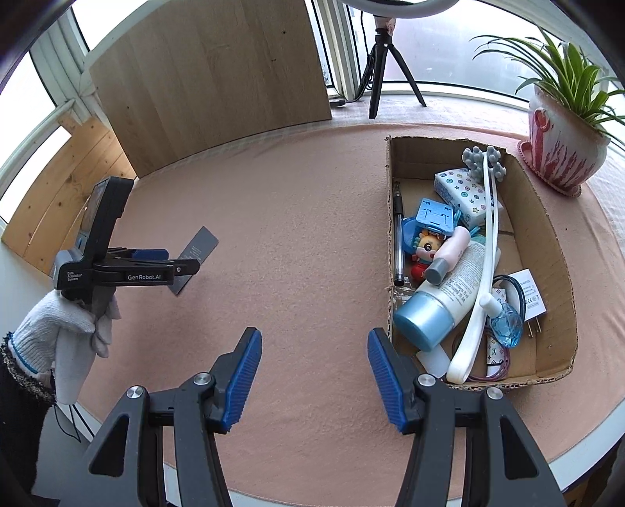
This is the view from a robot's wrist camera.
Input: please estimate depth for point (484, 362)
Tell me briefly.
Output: Point (484, 362) has a depth from the camera of 16.0 cm.
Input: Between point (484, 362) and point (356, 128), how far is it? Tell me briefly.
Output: A string stretched from point (356, 128) to point (484, 362) would measure 39.5 cm.
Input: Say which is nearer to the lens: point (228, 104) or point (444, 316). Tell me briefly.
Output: Of the two, point (228, 104) and point (444, 316), the one nearest the camera is point (444, 316).
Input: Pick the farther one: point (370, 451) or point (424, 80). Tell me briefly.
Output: Of point (370, 451) and point (424, 80), the camera is farther from point (424, 80).
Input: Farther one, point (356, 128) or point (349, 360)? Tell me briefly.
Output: In this photo, of point (356, 128) and point (349, 360), the more distant one is point (356, 128).
